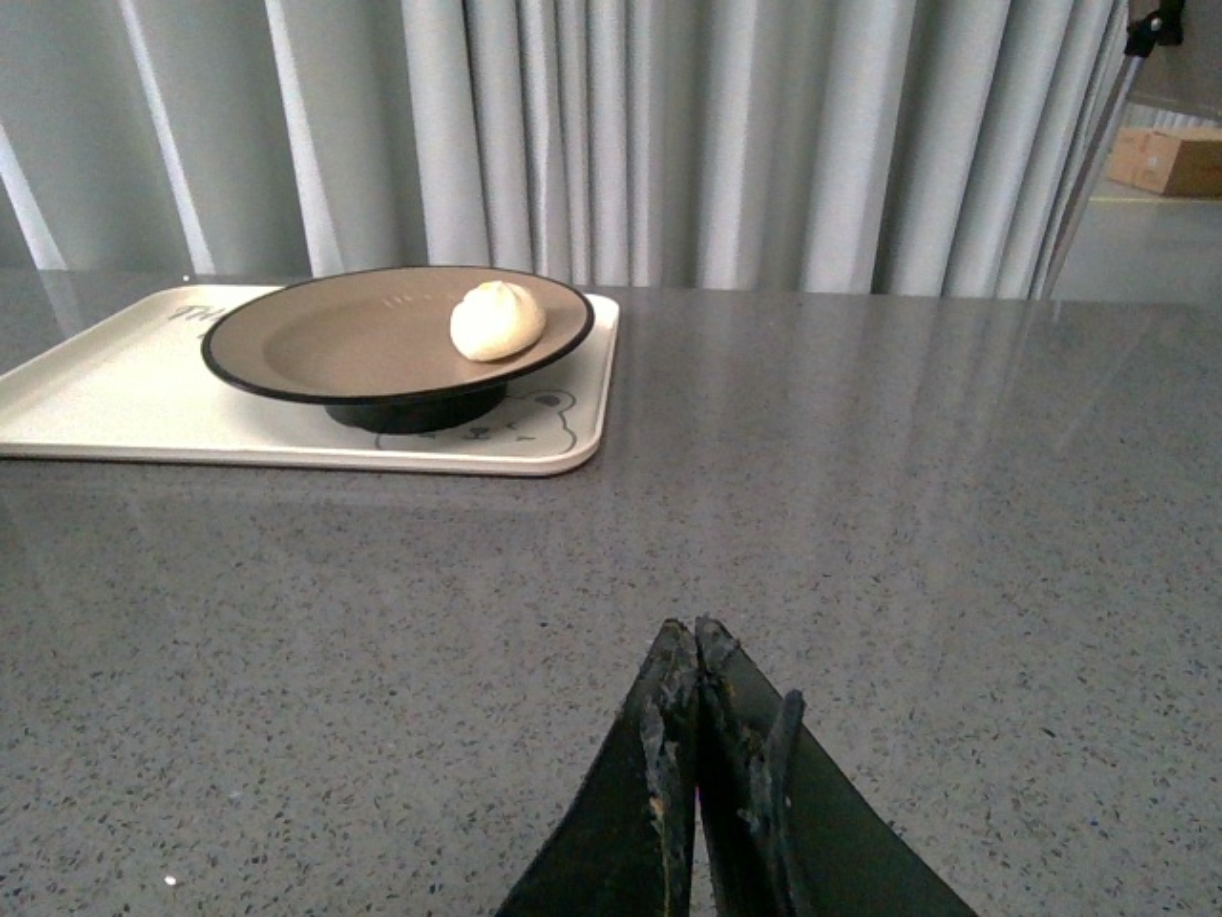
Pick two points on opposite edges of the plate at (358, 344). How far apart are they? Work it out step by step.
Actual span ≈ 20.5 cm
Opposite edges: (203, 350), (571, 350)
Apparent span = 571 - 203 = 368 px
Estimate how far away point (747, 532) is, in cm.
36.2
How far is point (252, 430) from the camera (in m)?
0.442
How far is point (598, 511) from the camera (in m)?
0.377
